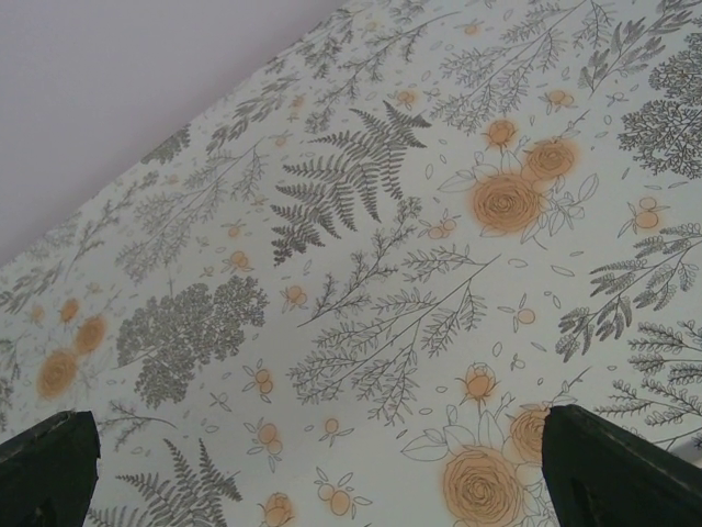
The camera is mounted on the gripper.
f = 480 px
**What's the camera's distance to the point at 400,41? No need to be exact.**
405 mm

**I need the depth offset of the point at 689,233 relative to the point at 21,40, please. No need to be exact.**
-45 mm

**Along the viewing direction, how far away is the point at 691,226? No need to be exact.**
281 mm

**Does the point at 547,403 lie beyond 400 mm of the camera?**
no

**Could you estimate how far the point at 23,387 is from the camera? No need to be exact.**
367 mm

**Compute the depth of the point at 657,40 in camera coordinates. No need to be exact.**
336 mm

